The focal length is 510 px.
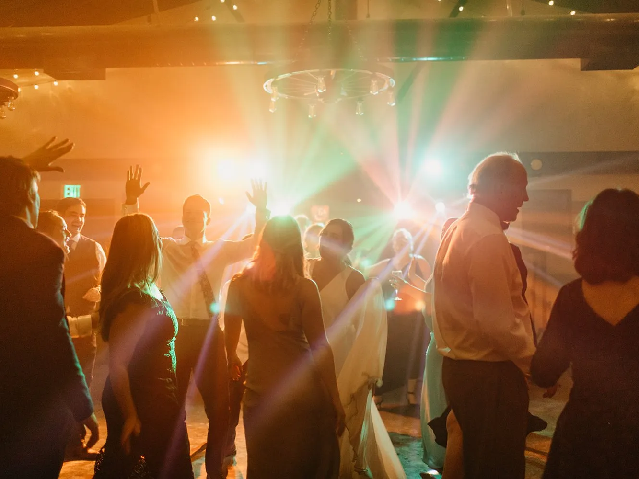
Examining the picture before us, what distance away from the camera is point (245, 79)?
8066 mm

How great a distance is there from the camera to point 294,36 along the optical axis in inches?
179

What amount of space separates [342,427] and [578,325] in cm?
104

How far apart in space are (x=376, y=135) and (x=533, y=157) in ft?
7.95

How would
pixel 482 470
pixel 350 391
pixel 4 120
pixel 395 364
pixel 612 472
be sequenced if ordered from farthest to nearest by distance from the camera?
pixel 4 120 > pixel 395 364 > pixel 350 391 > pixel 482 470 > pixel 612 472

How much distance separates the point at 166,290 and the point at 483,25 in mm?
3490

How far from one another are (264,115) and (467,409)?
665 centimetres

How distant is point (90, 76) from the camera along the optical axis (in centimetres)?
504

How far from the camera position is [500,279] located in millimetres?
2096

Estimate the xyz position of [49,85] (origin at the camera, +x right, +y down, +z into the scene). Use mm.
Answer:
(-4310, -2449, 8023)

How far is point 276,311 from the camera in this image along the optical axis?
2197 mm

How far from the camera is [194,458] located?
3.89 m

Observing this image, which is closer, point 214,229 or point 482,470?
point 482,470

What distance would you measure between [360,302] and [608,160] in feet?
20.4

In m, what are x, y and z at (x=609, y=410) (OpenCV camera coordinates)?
(0.97, 0.57, 1.74)

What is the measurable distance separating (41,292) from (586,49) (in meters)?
4.73

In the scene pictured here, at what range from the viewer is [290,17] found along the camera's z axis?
7624 mm

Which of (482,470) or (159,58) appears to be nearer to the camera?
(482,470)

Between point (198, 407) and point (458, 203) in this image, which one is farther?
point (458, 203)

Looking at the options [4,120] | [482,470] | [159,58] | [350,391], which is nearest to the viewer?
[482,470]

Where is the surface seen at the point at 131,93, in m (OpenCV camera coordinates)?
(-3.00, -2.33, 8.06)

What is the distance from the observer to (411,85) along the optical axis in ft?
26.2

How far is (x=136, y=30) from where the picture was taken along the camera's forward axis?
4.59 meters
